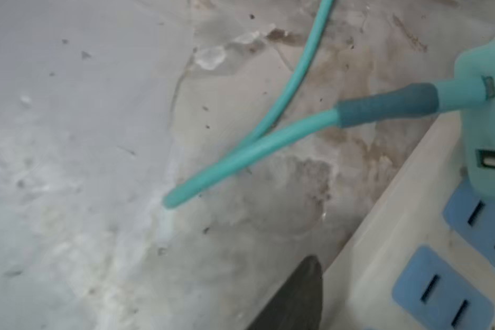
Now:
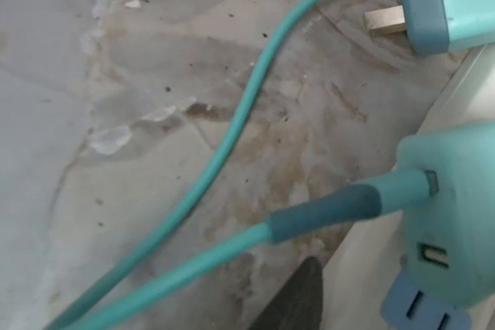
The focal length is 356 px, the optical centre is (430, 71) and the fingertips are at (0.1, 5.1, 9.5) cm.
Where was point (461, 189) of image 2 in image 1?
out of view
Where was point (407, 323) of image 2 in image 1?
[468, 230]
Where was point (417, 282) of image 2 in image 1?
[477, 188]
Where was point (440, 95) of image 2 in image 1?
out of view
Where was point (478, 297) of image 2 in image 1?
out of view
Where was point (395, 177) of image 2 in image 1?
[452, 81]
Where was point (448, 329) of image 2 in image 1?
out of view
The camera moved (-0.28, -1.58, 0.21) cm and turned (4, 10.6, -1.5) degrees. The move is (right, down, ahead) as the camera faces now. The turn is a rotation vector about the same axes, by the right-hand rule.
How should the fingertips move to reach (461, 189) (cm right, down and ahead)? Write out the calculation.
Same point in image 1: out of view, so can't triangulate
Depth by eye ~ 9.0 cm
Right of the camera ~ 0.8 cm
Down from the camera ~ 2.8 cm
From the fingertips = (right, down, depth) - fingertips = (0.8, 2.8, 9.0) - (0.1, 5.1, 9.5) = (0.7, -2.3, -0.5) cm
Is that point where the fingertips would close? no
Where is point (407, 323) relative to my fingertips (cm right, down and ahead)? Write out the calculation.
Same point in image 1: (468, 230)
Lens distortion: small
With the camera's turn undone = (468, 230) rotated by (-4, -10.6, 1.5) degrees = (397, 261)
Parallax in y = 261 - 323 = -62 px
Pixels from centre = 261 - 71 = 190 px
Depth = (focal length * move down - pixels from centre * move ahead) / parallax = (356 * (-1.58) - 190 * 0.21) / (-62) = (-562.48 - 39.9) / (-62) = -602.38 / (-62) = 9.7 cm
Right of the camera ~ -0.6 cm
Down from the camera ~ 6.4 cm
From the fingertips = (right, down, depth) - fingertips = (-0.6, 6.4, 9.7) - (0.1, 5.1, 9.5) = (-0.7, 1.3, 0.2) cm
Is that point where the fingertips would close? maybe
